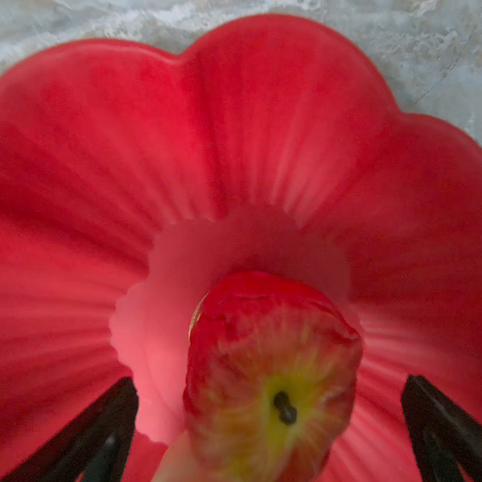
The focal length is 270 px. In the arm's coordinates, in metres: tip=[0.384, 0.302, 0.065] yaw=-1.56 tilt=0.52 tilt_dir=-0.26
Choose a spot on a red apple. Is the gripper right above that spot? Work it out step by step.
Red apple: pixel (249, 309)
Spot straight below the gripper: (266, 392)
Offset right in the image ≈ -0.006 m
Offset up in the image ≈ 0.028 m
Image right, in the arm's axes = (cos(yaw), sin(yaw)) = (cos(-1.56), sin(-1.56)) = (0.011, -1.000)
Image up, in the arm's axes = (-sin(yaw), cos(yaw)) = (1.000, 0.011)
Move = offset right × image right + offset up × image up = -0.006 × (0.011, -1.000) + 0.028 × (1.000, 0.011) = (0.028, 0.006) m
Target = tip + move = (0.384, 0.302) + (0.028, 0.006) = (0.412, 0.308) m
Distance to move = √(0.028² + 0.006²) = 0.029 m
Lined up (within 0.02 m)? 0.029 ≥ 0.02, so no
